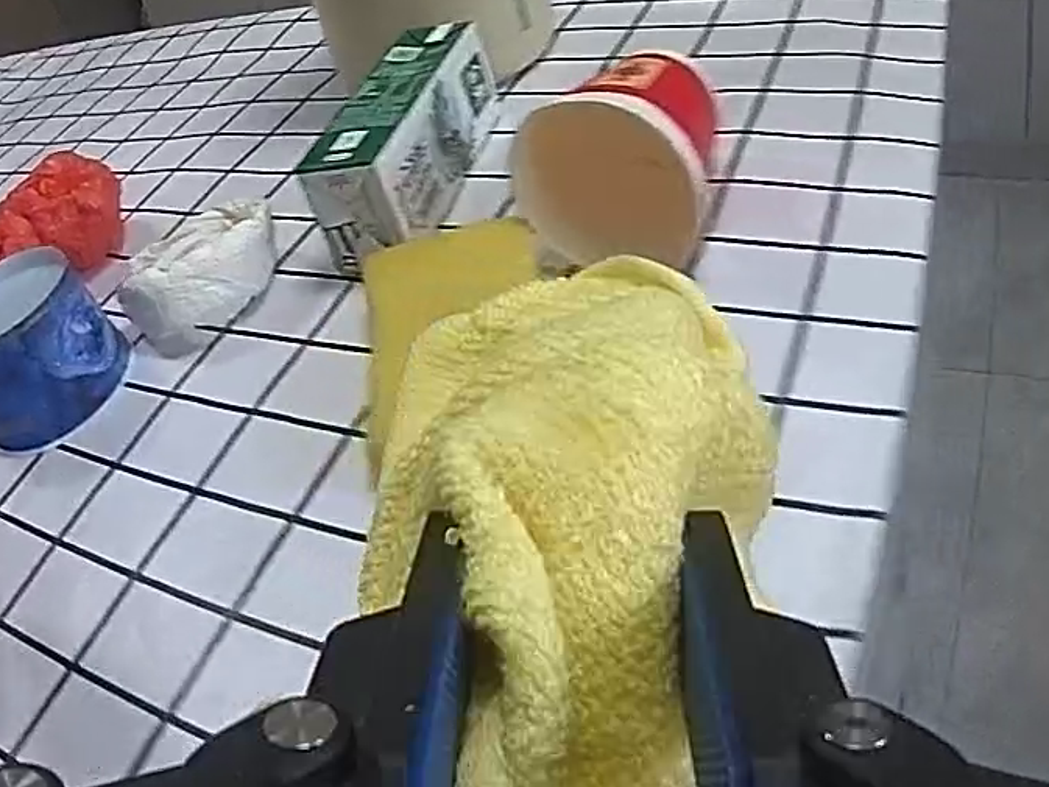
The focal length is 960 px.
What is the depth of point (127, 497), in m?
0.313
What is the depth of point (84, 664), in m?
0.256
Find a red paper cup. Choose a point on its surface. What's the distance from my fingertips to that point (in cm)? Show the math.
Where the fingertips would meet: at (575, 557), depth ~ 12.9 cm
Red paper cup: at (613, 167), depth ~ 32.9 cm
Ahead = object depth - fingertip depth = 32.9 - 12.9 = 20.0 cm
Right of the fingertips ~ 1.5 cm
Down from the fingertips ~ -8.0 cm
Straight-line distance = sqrt(ahead**2 + right**2 + down**2) = sqrt(20.0**2 + 1.5**2 + (-8.0)**2) = 21.6 cm
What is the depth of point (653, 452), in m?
0.117
